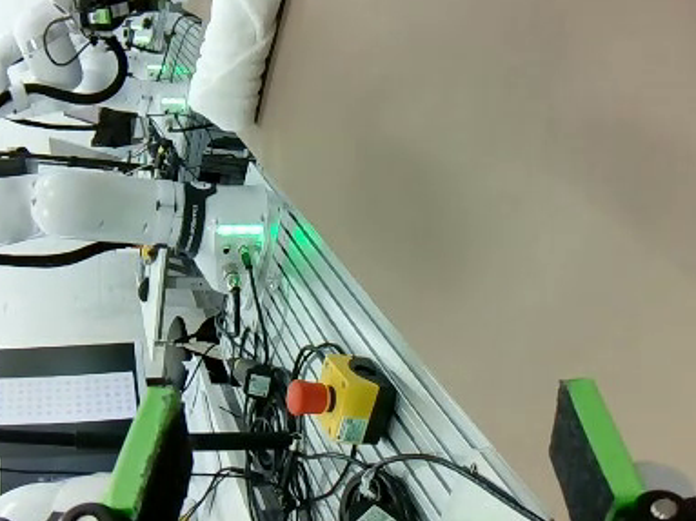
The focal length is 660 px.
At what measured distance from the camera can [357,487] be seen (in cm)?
70.8

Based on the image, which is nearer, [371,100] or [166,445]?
[166,445]

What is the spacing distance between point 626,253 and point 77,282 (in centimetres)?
485.1

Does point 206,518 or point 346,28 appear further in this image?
point 206,518

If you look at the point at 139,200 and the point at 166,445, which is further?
the point at 139,200

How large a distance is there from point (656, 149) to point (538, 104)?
7.8 cm

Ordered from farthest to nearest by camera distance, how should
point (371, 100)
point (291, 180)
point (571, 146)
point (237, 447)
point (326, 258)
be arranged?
point (326, 258) → point (237, 447) → point (291, 180) → point (371, 100) → point (571, 146)

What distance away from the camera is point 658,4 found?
227mm

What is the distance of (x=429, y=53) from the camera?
1.285 ft

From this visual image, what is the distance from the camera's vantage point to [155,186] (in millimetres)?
1048

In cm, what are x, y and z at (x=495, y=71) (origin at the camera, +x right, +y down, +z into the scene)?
(7.7, -9.9, 32.9)

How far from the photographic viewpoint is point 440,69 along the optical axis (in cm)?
37.9

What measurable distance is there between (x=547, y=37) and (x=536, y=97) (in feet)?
0.10

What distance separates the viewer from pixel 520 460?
11.38 inches

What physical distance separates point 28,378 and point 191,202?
0.60 metres

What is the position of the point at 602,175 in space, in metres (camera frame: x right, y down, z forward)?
(0.104, -0.035, 0.255)

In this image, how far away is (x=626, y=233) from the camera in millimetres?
242

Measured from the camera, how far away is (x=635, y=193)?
0.782ft

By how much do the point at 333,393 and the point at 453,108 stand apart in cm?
40.8

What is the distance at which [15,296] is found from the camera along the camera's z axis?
4253 millimetres

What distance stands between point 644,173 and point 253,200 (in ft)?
3.10

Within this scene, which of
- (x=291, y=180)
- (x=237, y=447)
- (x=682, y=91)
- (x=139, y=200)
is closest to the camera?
(x=682, y=91)

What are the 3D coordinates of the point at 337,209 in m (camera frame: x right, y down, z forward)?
(-0.008, -0.039, 0.502)
